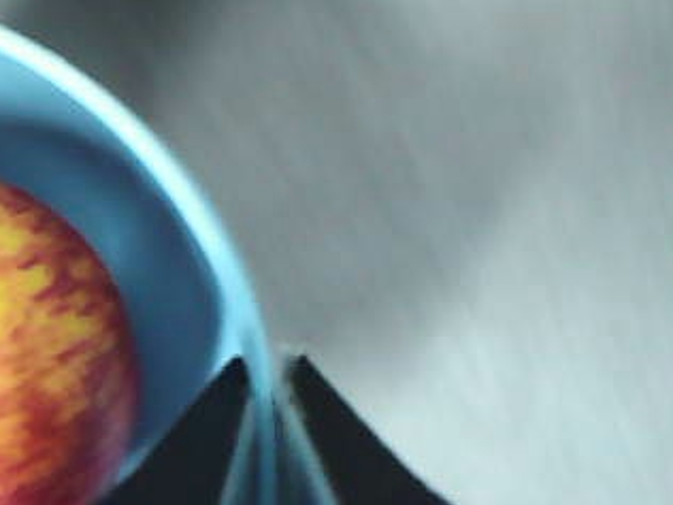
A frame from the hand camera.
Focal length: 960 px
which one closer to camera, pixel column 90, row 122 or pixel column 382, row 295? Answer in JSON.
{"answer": "pixel column 90, row 122"}

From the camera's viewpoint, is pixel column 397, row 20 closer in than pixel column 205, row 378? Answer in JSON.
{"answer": false}

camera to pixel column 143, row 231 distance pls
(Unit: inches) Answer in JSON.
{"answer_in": 6.0}

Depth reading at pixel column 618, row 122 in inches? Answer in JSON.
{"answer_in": 7.9}

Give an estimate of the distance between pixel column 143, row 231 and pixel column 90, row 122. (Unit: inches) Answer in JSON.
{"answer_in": 0.8}

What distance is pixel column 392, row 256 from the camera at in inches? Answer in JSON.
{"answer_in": 8.2}

